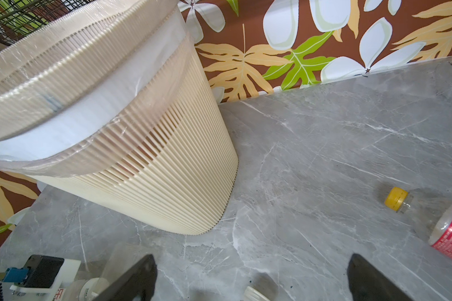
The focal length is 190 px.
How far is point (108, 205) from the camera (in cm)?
25.0
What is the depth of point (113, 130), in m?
0.159
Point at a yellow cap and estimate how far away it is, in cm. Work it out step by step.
Pixel: (398, 194)
Edge pixels: (390, 207), (401, 188)
Size in pixels = sqrt((401 - 390)^2 + (207 - 188)^2) = 22 px
Actual size ≈ 2.9 cm
Distance = focal length * actual size / size in pixels = 190 * 2.9 / 22 = 25.0 cm
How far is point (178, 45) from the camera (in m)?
0.209
